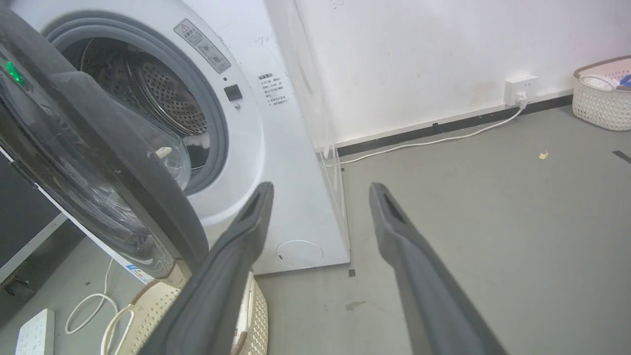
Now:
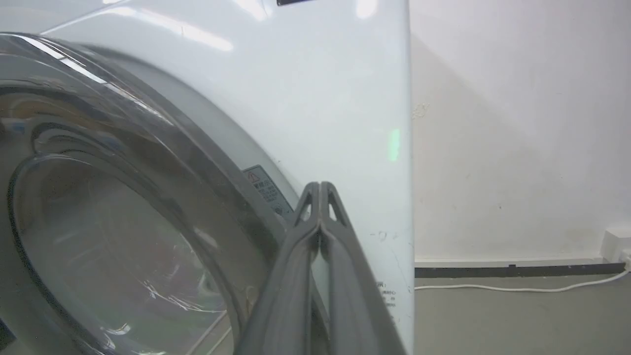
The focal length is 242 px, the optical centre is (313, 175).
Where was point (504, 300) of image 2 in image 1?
[429, 150]
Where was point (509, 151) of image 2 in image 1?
[417, 23]
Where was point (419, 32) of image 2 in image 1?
out of view
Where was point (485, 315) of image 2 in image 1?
[414, 162]
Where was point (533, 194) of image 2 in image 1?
[442, 59]
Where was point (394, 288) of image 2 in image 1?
[278, 75]
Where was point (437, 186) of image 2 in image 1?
[365, 67]
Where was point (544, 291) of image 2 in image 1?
[460, 138]
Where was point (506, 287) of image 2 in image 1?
[432, 141]
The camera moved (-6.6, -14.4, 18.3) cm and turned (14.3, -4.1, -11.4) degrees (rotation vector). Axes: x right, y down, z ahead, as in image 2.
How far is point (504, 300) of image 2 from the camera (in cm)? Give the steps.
In image 1: (429, 150)
Lens distortion: too large to triangulate
Depth ≈ 68.0 cm
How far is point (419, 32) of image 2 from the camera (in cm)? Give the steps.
In image 1: out of view, so can't triangulate
Depth ≈ 58.7 cm
